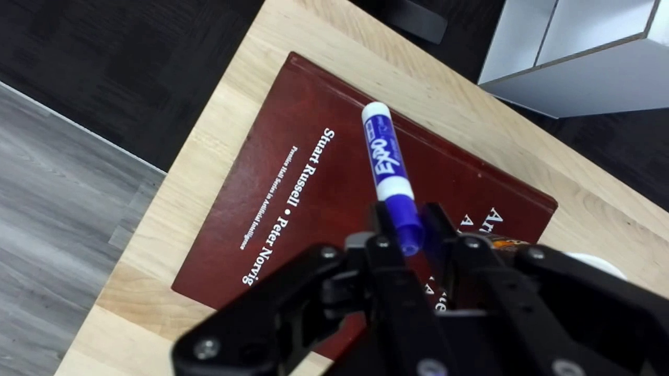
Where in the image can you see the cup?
[507,244]

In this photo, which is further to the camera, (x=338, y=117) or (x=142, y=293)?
(x=142, y=293)

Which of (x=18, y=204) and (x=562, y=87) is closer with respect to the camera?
(x=562, y=87)

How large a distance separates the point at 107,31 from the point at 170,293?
1.063 metres

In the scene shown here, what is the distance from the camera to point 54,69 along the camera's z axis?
3.580 ft

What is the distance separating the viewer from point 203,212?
0.318 m

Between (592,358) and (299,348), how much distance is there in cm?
6.9

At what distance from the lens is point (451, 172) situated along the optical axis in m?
0.295

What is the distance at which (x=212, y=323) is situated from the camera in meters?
0.089

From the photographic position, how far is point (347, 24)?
31.2cm

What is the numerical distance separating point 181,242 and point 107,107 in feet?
3.281

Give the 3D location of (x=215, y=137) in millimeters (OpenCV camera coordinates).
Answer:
(-99, -42, 313)

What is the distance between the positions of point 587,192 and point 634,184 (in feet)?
4.101

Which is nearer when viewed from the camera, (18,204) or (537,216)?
(537,216)

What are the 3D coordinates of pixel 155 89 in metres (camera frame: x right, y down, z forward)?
(-0.529, -0.290, 1.119)

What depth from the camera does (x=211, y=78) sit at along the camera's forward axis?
112.8 cm

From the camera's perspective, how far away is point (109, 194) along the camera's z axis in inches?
45.35

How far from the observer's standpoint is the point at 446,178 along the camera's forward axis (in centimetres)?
29.6

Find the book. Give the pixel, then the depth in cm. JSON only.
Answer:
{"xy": [313, 105], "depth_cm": 28.0}
